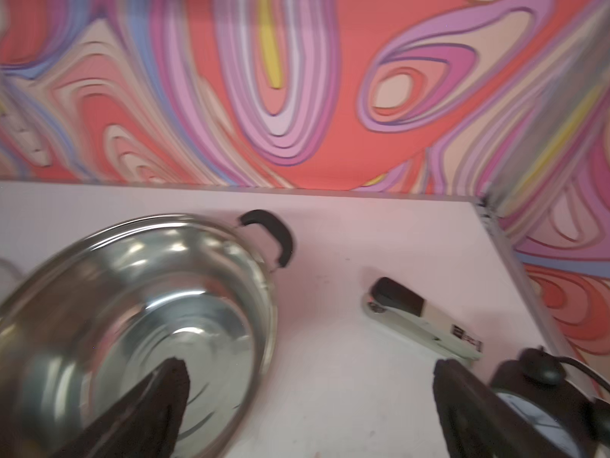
Q1. distance camera the surface at (x=98, y=308)
Give it in m. A rough figure will do.
A1. ~0.31m.

Q2. How far does the camera sit from the surface at (x=233, y=349) in m? A rough figure will do.
A2. ~0.34m.

Q3. Checking: how far is the surface at (x=203, y=250) from my camera right now in m? A rough figure will do.
A3. ~0.31m.

Q4. When you look at this picture and think about how far things are from the camera, which would you say is nearer, the surface at (x=45, y=112) or the surface at (x=54, y=419)?
A4. The surface at (x=54, y=419).

Q5. What's the distance to the surface at (x=512, y=267) from the camera position in m? A rough figure will do.
A5. ~0.45m.

Q6. So how far is the surface at (x=203, y=250) from the surface at (x=45, y=112) in m? A rough figure will do.
A6. ~0.44m.

Q7. How distant is the surface at (x=512, y=267) from the surface at (x=526, y=355) in m? A rough figure will do.
A7. ~0.25m.

Q8. What's the depth of the surface at (x=526, y=355) in this frame in m? A rough figure will do.
A8. ~0.25m.

